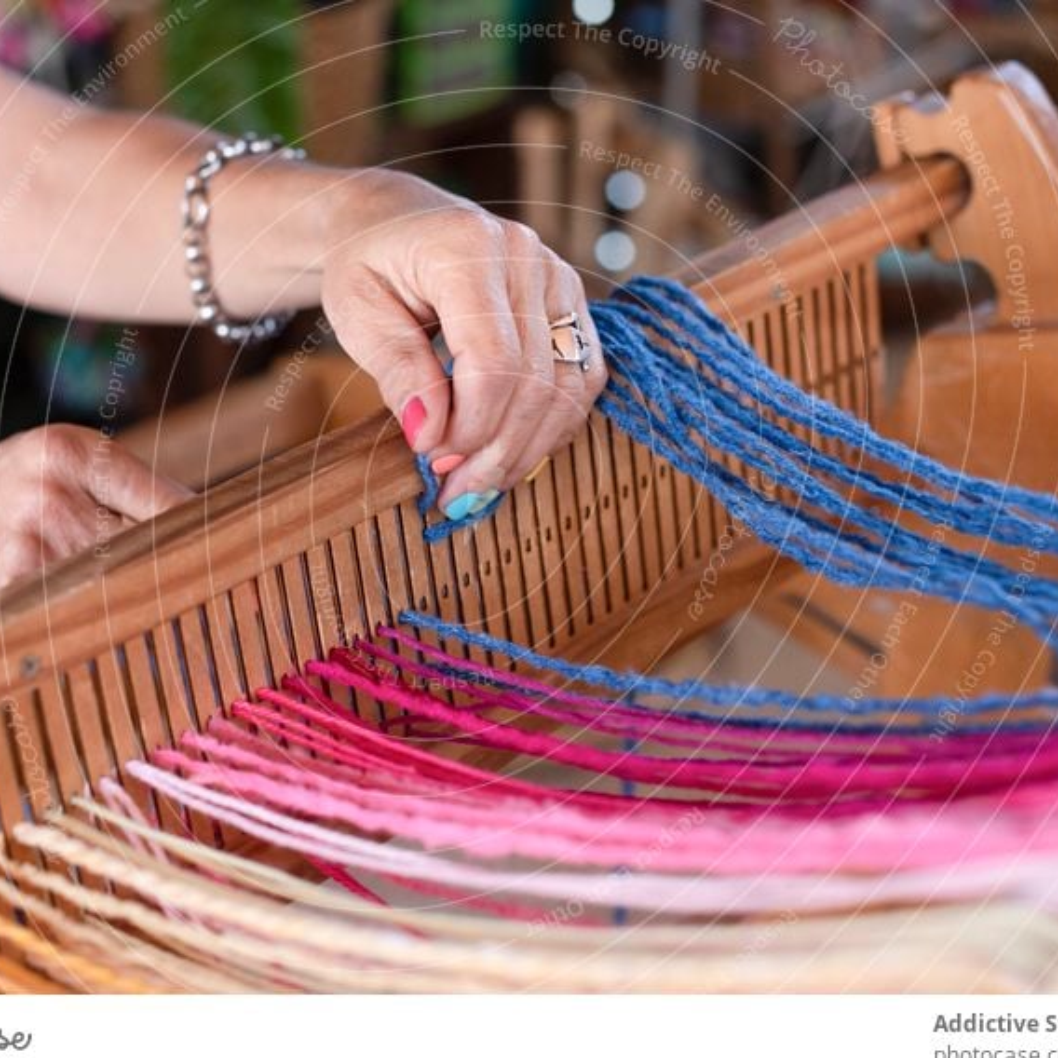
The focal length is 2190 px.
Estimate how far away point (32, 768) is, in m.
0.589
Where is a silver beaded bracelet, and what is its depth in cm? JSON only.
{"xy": [202, 239], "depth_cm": 74.5}
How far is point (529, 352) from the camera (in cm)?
63.2
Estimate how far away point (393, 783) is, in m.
0.615
